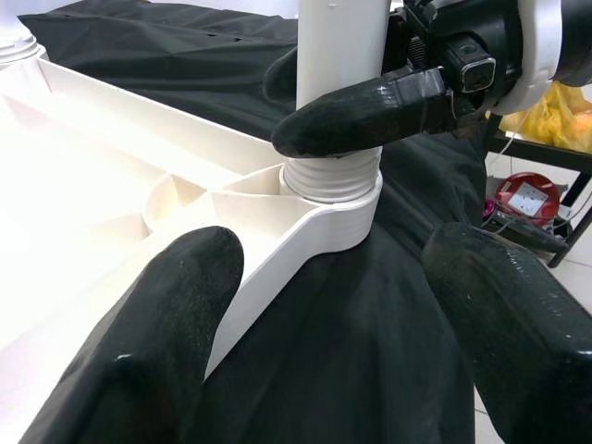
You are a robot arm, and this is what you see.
Which is closer to the camera if you compare point (320, 215) and point (209, 52)?
Answer: point (320, 215)
Which is closer to the camera if you compare point (508, 391) and point (174, 83)?
Answer: point (508, 391)
Which is closer to the camera if you compare point (244, 399) and point (229, 104)?
Answer: point (244, 399)
What distance separates point (285, 389) from the camera, in centimetres?
Answer: approximately 14.8 cm
